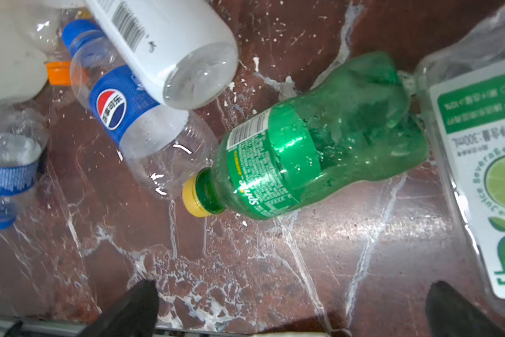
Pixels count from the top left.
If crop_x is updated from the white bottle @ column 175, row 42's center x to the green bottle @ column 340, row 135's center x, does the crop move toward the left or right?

right

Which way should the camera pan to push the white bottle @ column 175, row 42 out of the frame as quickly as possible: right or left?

right

